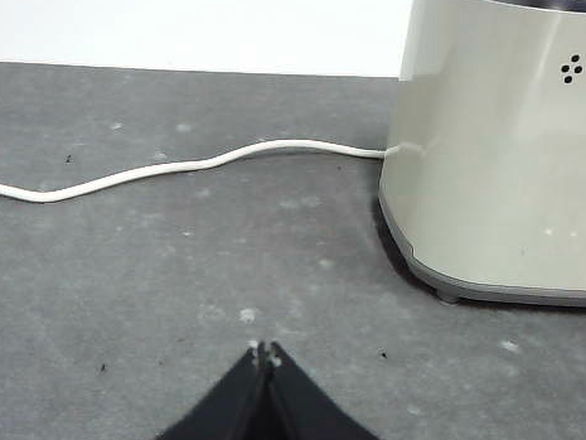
Pixel (248,430) is at a depth of 9.9 centimetres.
Pixel (545,201) lies at roughly 30.3 centimetres from the camera.
The camera is separated from pixel (3,28) by 68.4 centimetres.
The distance separating pixel (18,377) and pixel (140,15) is roughly 53.5 centimetres.
Measured from the camera, pixel (441,156) is 31.4 centimetres away.
From the camera's viewpoint, the closer of pixel (140,15) and pixel (18,377) is pixel (18,377).
In camera coordinates, pixel (281,267) has a depth of 37.1 centimetres.
